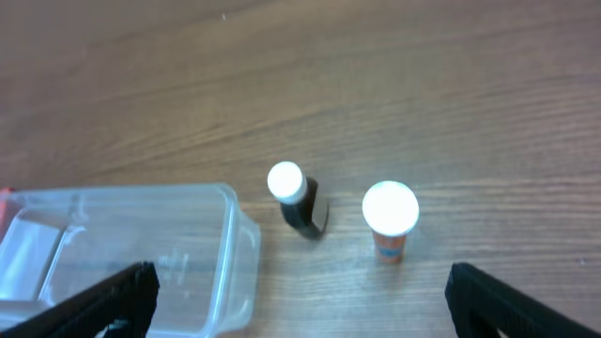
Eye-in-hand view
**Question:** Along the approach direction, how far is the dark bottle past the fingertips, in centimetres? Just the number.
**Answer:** 14.6

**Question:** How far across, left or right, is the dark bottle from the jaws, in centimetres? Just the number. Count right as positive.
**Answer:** -0.4

